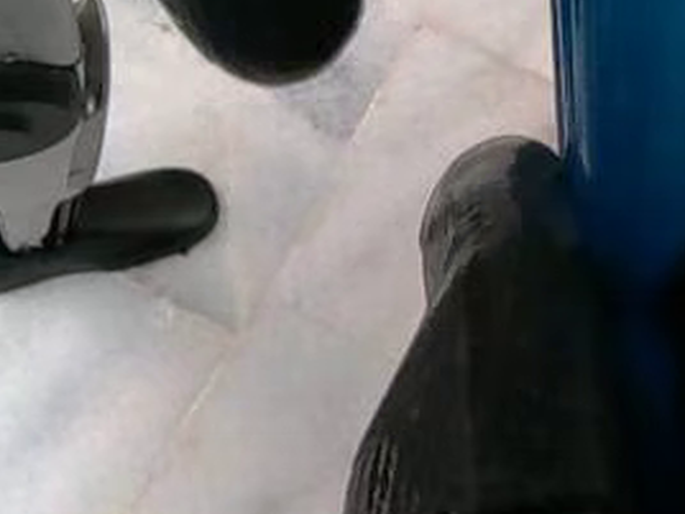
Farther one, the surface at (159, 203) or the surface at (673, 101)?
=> The surface at (159, 203)
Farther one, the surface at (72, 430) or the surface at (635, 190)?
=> The surface at (72, 430)
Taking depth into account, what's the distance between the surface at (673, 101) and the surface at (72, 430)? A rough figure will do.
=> Roughly 29 inches
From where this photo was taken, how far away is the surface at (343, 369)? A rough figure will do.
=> Roughly 31 inches
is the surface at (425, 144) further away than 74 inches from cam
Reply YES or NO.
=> NO
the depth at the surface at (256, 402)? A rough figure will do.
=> Roughly 30 inches
